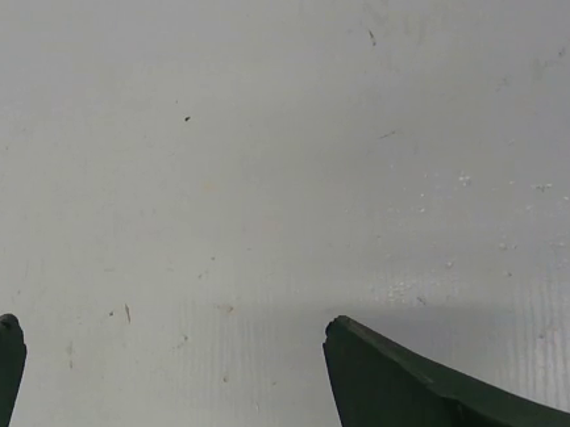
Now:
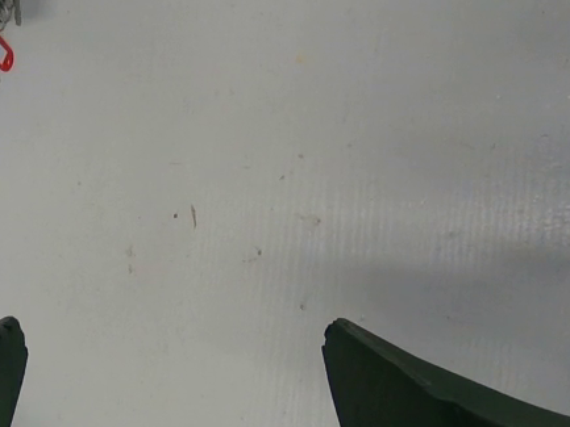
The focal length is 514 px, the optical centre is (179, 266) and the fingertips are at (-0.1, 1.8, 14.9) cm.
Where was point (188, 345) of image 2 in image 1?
out of view
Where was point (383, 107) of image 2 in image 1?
[272, 219]
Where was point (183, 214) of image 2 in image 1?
[118, 312]
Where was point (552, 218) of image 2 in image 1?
[392, 293]
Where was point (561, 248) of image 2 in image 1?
[402, 313]
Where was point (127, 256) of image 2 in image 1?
[67, 354]
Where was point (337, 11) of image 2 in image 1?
[231, 152]
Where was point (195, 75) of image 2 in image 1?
[122, 198]
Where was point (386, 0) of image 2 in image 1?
[266, 145]
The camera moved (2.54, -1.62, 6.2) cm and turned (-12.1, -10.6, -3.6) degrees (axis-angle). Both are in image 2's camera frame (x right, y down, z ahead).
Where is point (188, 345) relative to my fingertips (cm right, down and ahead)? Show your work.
Same point in image 1: out of view, so can't triangulate
Depth by eye ≈ 35.7 cm
Right of the camera = (x - centre x) · depth / focal length = (188 - 179) · 35.7 / 514 = 0.6 cm
Down from the camera = (y - centre y) · depth / focal length = (345 - 266) · 35.7 / 514 = 5.5 cm
Offset = (right, down, depth) - fingertips = (0.6, 5.5, 35.7) - (-0.1, 1.8, 14.9) = (0.7, 3.7, 20.8) cm
Between the fingers? no
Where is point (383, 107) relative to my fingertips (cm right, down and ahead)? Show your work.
Same point in image 1: (272, 219)
Lens distortion: small
Corrected for the turn = (272, 219) rotated by (12.1, 10.6, 3.6) degrees = (388, 109)
Disparity in x = 388 - 383 = 5 px, too small to triangulate
Depth by eye ≈ 26.4 cm
Right of the camera ≈ 10.6 cm
Down from the camera ≈ -8.3 cm
Offset = (right, down, depth) - fingertips = (10.6, -8.3, 26.4) - (-0.1, 1.8, 14.9) = (10.7, -10.1, 11.5) cm
Between the fingers? no
